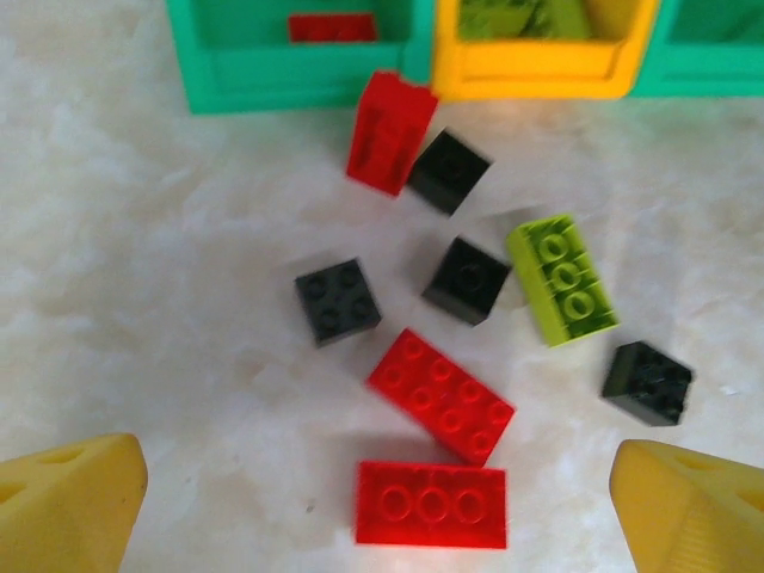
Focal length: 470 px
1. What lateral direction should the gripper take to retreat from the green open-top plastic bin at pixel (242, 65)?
right
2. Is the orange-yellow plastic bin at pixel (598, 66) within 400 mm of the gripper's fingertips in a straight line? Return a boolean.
true
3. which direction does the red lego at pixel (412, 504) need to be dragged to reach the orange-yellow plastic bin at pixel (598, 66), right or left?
right
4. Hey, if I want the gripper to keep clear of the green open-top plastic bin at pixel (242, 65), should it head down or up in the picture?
down
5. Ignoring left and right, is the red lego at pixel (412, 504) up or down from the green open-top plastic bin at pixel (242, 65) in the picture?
down
